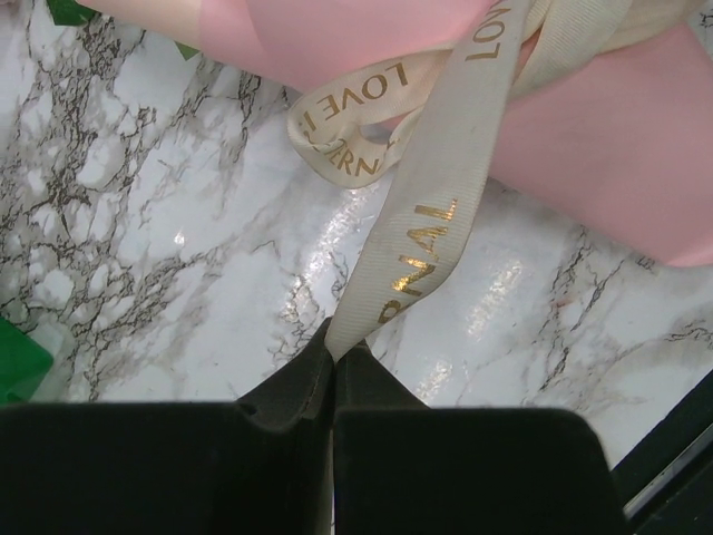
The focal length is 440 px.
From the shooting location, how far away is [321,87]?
0.16 meters

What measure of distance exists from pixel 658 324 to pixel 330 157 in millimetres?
206

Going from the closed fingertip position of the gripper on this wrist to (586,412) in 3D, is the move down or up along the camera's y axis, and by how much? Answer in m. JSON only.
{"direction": "down", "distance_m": 0.065}

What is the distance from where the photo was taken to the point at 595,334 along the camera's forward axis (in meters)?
0.25

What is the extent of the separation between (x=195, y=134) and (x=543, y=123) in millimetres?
189

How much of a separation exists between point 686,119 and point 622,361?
13.7 centimetres

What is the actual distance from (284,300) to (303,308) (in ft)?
0.04

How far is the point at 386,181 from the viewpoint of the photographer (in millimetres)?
244

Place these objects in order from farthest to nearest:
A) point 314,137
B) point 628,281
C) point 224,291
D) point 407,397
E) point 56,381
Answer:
point 56,381
point 224,291
point 628,281
point 314,137
point 407,397

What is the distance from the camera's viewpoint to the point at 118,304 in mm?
285

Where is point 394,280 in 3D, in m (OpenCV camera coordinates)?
(0.009, 0.002, 0.107)

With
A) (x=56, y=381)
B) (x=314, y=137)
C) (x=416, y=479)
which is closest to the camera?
(x=416, y=479)

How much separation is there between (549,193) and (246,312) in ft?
0.61

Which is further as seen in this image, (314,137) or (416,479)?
(314,137)

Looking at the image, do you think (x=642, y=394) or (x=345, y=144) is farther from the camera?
(x=642, y=394)

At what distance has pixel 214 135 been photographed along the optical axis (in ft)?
0.83

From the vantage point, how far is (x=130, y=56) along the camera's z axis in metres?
0.25

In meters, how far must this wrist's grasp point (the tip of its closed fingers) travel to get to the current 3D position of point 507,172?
0.10

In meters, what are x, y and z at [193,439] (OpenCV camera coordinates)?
(-0.012, 0.012, 0.031)

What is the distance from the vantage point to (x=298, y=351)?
0.28 m

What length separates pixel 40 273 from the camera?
11.33 inches

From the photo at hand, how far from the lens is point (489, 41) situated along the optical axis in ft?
0.42

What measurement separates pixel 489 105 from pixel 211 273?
0.21 meters

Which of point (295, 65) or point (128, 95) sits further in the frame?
point (128, 95)

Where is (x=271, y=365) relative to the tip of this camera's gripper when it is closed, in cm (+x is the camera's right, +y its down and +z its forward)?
(-5.0, 4.0, 13.0)

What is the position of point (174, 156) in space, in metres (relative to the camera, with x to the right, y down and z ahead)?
(-0.110, -0.069, 0.258)

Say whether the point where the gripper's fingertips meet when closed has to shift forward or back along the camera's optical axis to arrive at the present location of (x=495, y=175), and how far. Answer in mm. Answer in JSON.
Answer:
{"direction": "forward", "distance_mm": 49}
